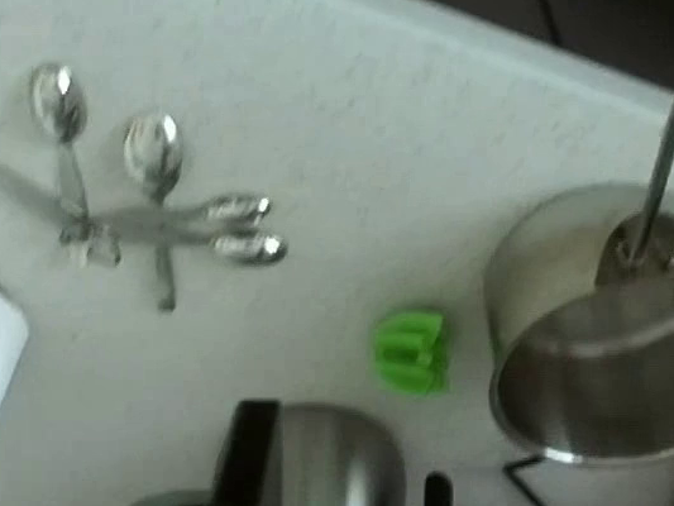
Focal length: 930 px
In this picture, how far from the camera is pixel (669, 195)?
About 550 millimeters

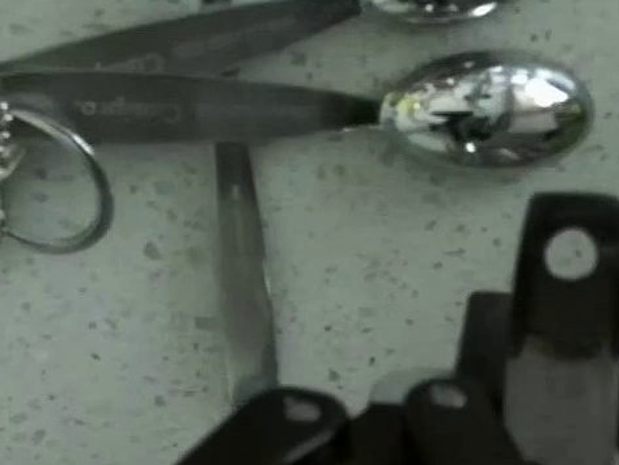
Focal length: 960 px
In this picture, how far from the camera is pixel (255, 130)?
About 194 millimeters

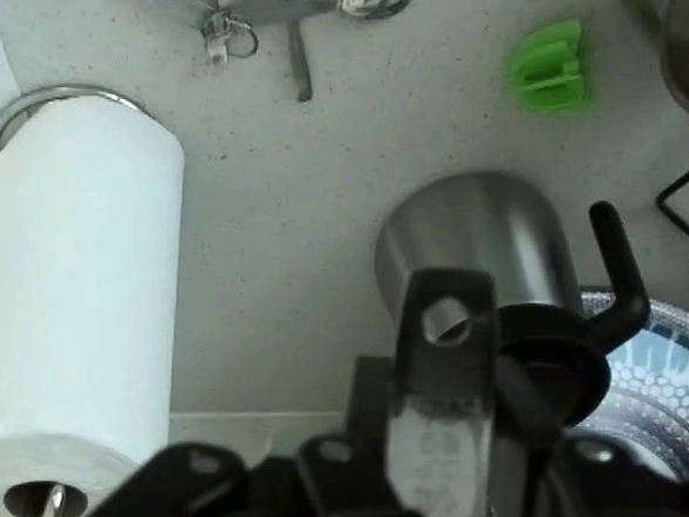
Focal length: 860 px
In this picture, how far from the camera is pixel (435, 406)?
About 153 millimeters

